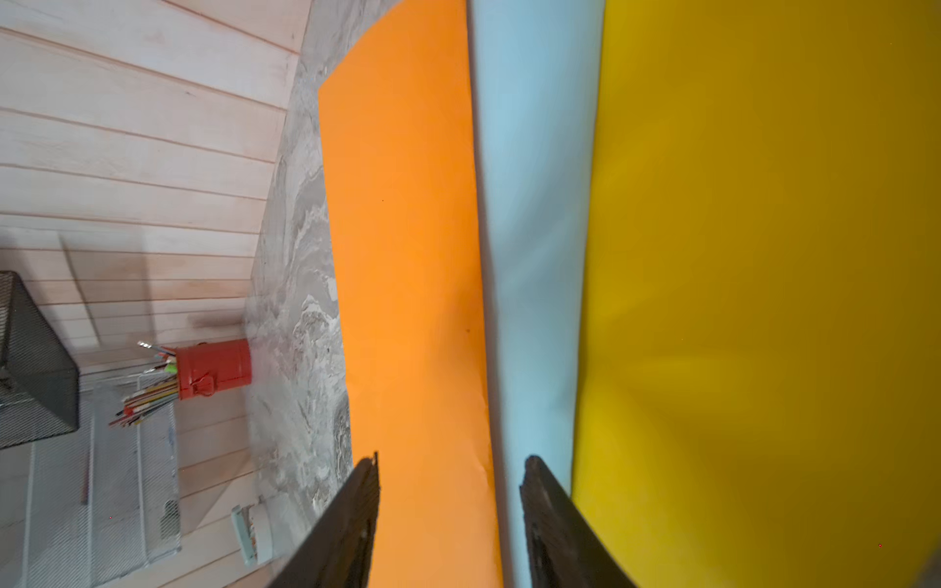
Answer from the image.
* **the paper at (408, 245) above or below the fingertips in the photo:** Above
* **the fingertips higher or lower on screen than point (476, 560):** Higher
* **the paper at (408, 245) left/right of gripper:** Left
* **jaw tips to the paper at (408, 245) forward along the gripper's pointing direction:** 3 inches
